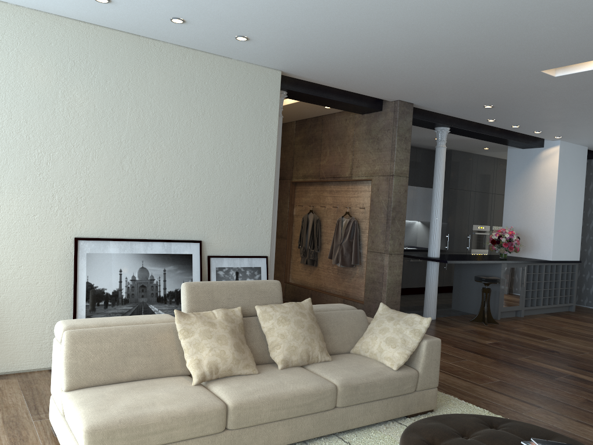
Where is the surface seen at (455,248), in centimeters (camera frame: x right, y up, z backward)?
(335, -56, -1083)

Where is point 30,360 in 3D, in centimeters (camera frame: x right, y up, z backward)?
(-223, -116, -432)

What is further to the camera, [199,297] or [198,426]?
[199,297]

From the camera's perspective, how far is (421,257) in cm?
765

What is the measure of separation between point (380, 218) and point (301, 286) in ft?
6.81

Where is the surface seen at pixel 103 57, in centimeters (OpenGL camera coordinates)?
(-170, 145, -452)

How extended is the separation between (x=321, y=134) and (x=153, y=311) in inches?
165

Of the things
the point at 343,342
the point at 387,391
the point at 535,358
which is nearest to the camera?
the point at 387,391

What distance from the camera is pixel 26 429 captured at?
128 inches

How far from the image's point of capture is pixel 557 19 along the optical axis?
3.75 m

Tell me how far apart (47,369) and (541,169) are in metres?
8.21

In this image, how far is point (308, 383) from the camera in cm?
330

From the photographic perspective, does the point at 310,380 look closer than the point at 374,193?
Yes

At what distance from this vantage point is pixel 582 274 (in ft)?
33.2

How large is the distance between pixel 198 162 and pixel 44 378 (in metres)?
2.33

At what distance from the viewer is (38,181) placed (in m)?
4.28

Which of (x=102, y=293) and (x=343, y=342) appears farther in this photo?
(x=102, y=293)

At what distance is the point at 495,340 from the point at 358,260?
79.8 inches

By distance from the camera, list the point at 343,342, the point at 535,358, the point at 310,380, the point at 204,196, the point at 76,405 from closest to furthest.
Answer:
1. the point at 76,405
2. the point at 310,380
3. the point at 343,342
4. the point at 204,196
5. the point at 535,358

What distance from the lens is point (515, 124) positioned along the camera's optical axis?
768 cm

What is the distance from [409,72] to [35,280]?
4065 mm

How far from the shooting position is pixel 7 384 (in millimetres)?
3991

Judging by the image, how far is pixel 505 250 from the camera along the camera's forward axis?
8.49 metres
